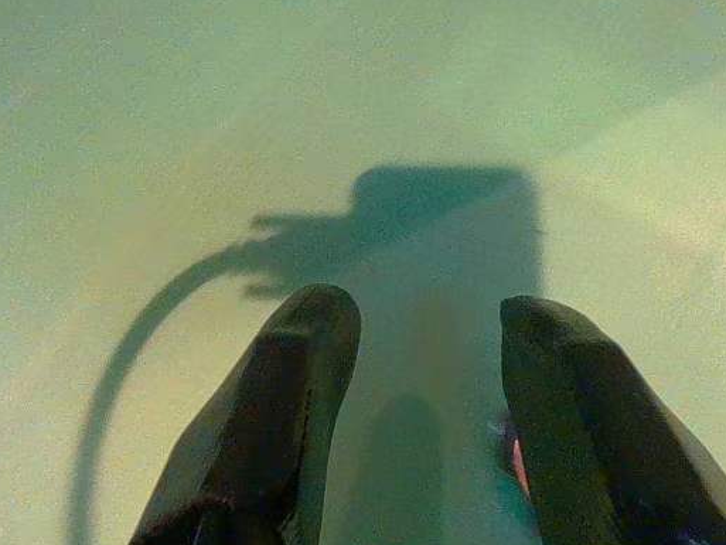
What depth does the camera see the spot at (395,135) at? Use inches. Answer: About 5.6 in.
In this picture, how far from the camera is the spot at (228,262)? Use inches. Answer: About 5.5 in.
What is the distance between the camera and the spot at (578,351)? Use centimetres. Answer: About 7.6 cm.
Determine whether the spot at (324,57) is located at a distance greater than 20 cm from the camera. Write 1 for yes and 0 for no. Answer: 0
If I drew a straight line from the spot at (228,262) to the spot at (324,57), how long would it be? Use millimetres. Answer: About 59 mm.
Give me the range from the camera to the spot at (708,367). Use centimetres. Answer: About 12.1 cm.
